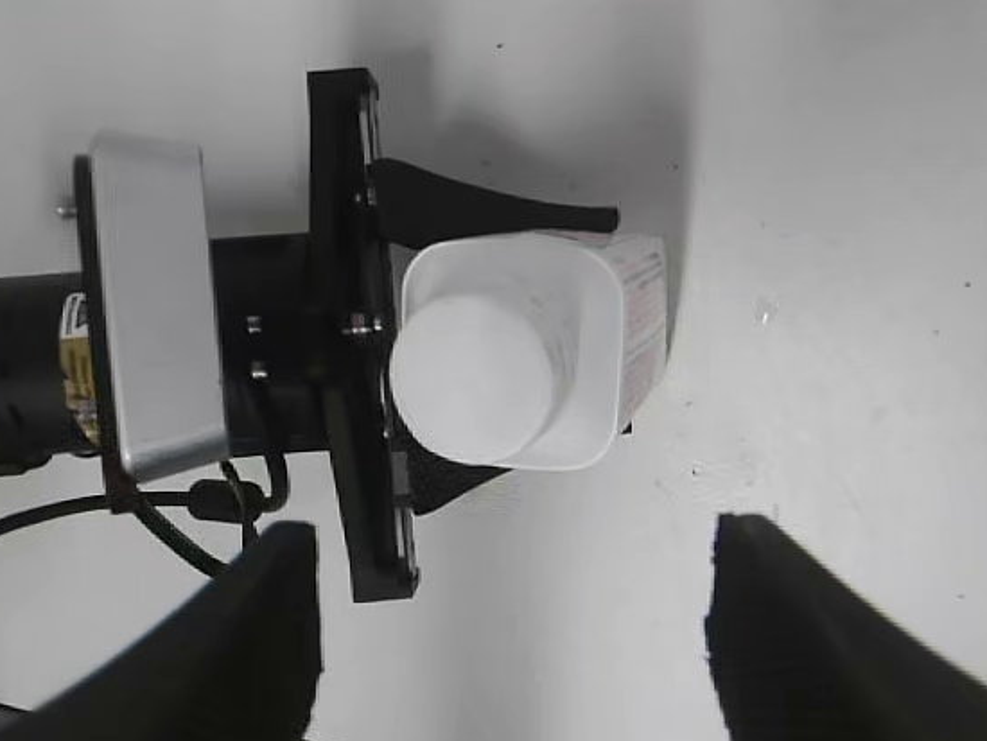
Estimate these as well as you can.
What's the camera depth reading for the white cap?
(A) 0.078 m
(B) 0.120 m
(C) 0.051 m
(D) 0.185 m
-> D
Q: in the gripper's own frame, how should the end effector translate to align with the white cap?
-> 0.008 m left, 0.003 m up
